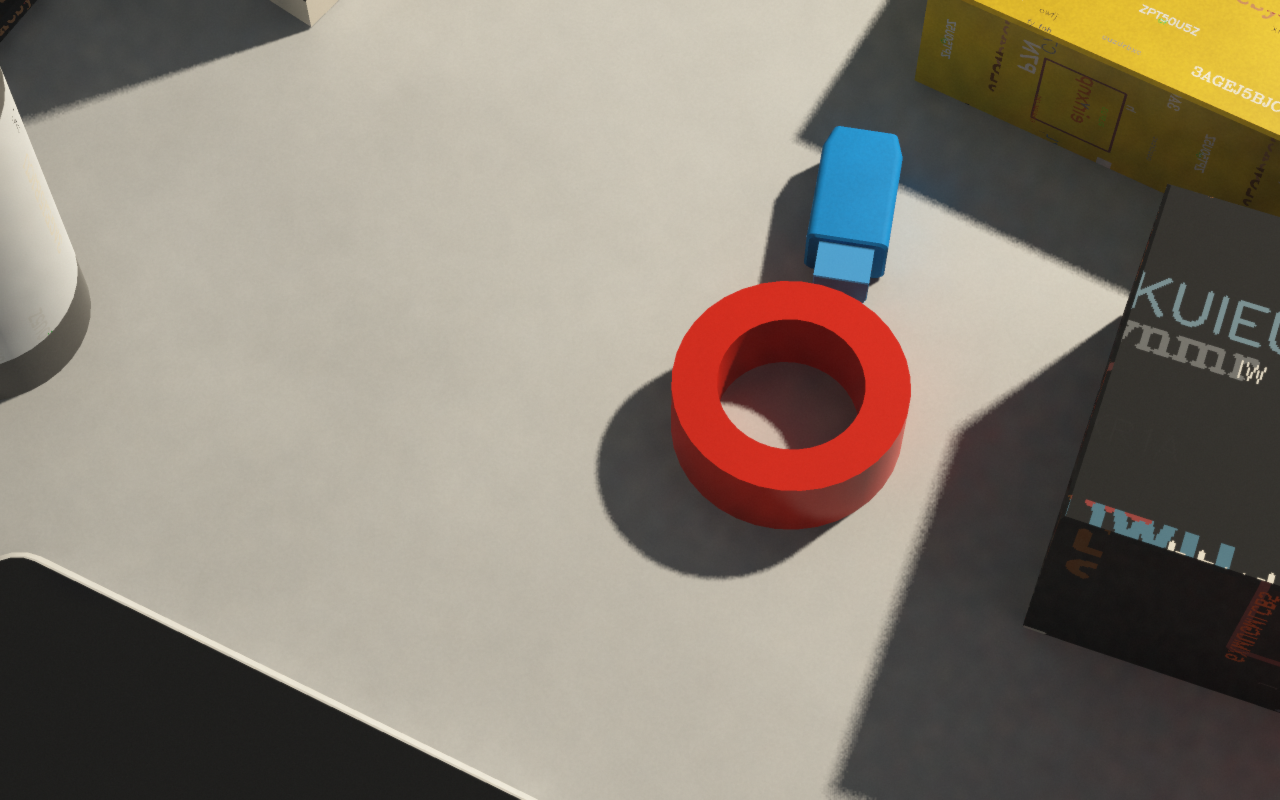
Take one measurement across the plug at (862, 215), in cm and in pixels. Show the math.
Actual span: about 1.8 cm
Opposite edges: (812, 207), (892, 220)
Apparent span = sqrt((892 - 812)^2 + (220 - 207)^2) = 81 px
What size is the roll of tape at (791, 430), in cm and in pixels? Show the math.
Actual span: about 5.5 cm
Opposite edges: (791, 281), (791, 528)
Apparent span = 528 - 281 = 247 px
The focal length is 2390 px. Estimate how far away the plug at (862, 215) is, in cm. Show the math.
Distance from the camera = focal length * actual span / apparent span = 2390 * 1.8 / 81 = 53.1 cm
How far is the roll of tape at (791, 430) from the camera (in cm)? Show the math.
Distance from the camera = focal length * actual span / apparent span = 2390 * 5.5 / 247 = 53.2 cm
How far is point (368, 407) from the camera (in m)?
0.533
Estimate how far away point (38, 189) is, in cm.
49.7
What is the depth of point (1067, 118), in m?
0.554
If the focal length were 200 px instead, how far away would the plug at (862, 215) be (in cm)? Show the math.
Distance from the camera = focal length * actual span / apparent span = 200 * 1.8 / 81 = 4.4 cm
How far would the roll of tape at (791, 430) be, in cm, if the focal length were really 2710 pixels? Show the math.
Distance from the camera = focal length * actual span / apparent span = 2710 * 5.5 / 247 = 60.3 cm
